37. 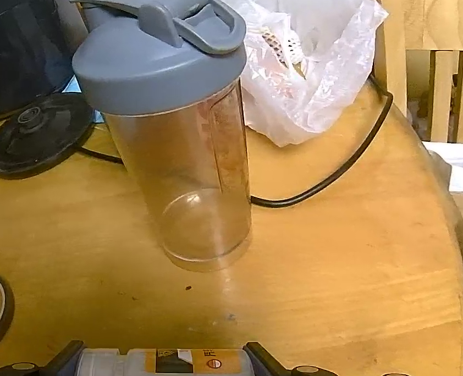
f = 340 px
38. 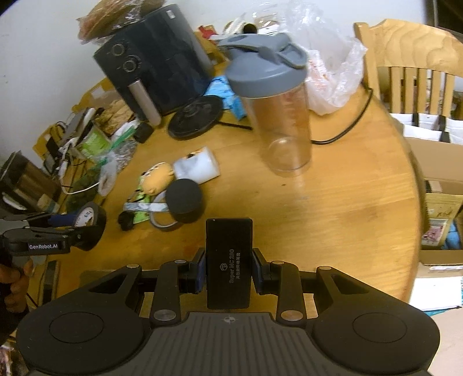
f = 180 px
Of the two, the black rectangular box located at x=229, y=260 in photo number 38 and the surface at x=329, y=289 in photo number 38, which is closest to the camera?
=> the surface at x=329, y=289 in photo number 38
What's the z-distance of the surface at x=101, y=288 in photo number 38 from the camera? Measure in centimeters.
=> 6.1 cm
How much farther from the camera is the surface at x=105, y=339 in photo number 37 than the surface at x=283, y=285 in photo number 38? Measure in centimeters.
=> 12.6 cm
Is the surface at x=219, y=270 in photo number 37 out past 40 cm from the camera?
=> no
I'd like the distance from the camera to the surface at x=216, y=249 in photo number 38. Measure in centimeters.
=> 11.5 cm
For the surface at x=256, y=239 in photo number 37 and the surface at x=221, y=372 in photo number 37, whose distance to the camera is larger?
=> the surface at x=256, y=239 in photo number 37
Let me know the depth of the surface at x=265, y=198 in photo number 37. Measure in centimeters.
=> 26.5 cm
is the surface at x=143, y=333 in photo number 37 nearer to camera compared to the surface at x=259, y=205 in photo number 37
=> yes
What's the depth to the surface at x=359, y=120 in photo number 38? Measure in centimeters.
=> 20.4 cm
